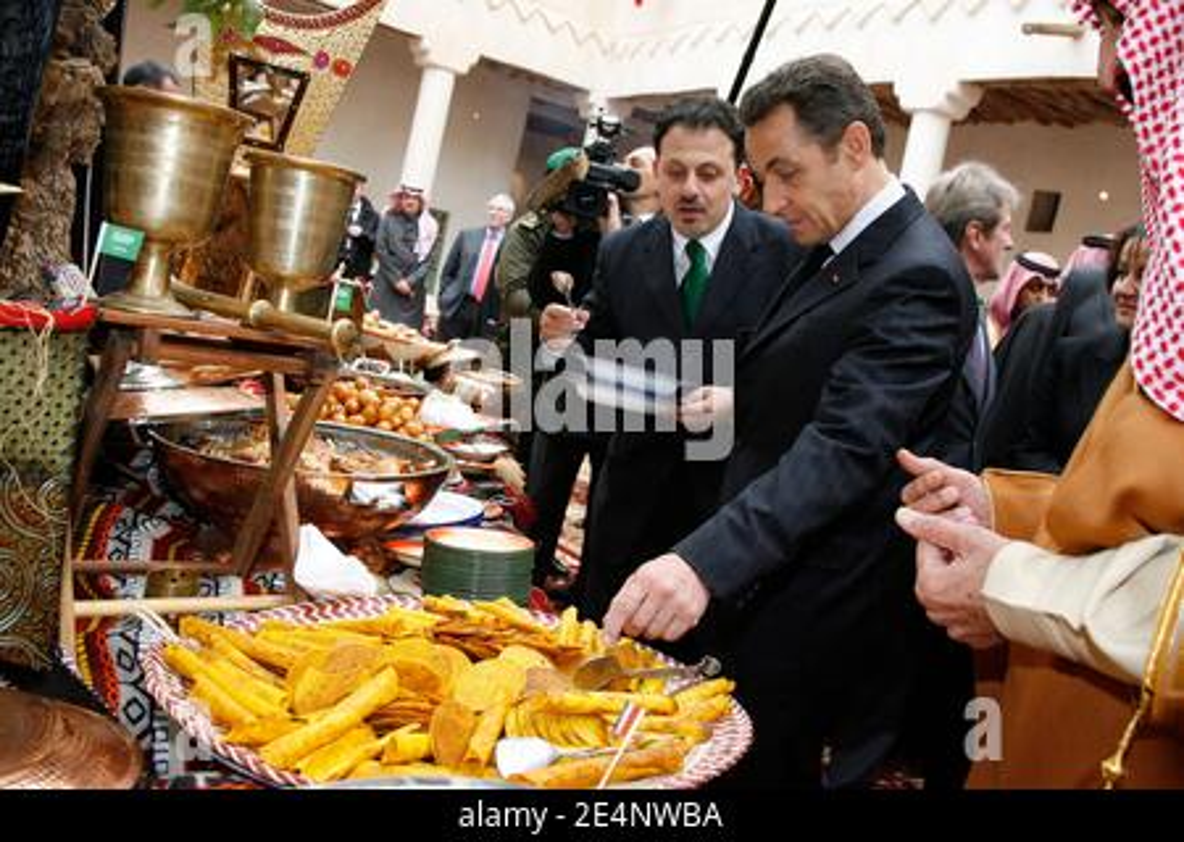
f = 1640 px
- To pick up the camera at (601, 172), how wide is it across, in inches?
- The camera at (601, 172): about 7 in.
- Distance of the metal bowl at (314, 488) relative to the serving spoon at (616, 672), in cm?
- Somewhere around 78 cm.
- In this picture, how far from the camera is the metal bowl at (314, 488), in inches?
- That's 113 in.
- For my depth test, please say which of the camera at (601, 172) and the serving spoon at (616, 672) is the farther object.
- The camera is the farther one.
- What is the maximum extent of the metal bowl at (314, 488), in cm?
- Around 49 cm, longest side.
